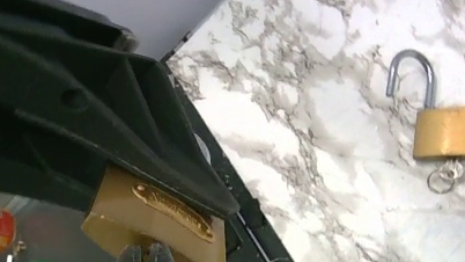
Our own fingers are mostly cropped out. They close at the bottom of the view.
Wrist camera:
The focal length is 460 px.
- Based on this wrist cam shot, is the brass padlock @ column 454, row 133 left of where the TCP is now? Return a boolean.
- false
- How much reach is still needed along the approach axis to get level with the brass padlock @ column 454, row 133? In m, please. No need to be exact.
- Roughly 0.24 metres.
